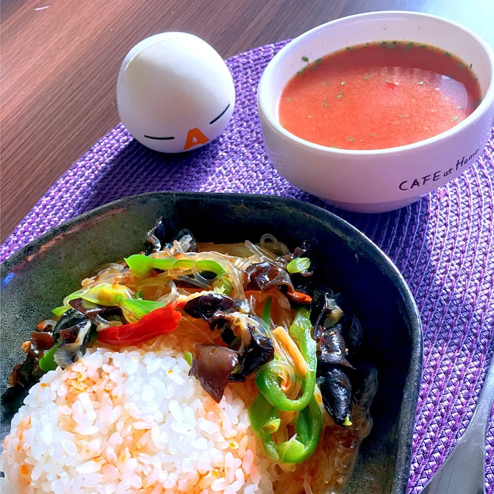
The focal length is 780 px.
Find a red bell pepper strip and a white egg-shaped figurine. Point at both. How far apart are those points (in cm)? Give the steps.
Red bell pepper strip: pixel (143, 327), depth ≈ 34.1 cm
White egg-shaped figurine: pixel (174, 92), depth ≈ 42.8 cm
Offset across the image ≈ 12.0 cm
Depth offset = 42.8 − 34.1 = 8.7 cm
Straight-line distance = √(offset across the image² + depth offset²) = √(12.0² + 8.7²) = 14.8 cm
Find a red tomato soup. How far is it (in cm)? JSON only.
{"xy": [378, 95], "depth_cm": 39.3}
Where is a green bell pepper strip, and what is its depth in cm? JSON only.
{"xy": [310, 359], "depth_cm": 33.0}
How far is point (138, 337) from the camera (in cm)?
34.3
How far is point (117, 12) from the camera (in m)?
0.582
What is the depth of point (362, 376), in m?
0.335
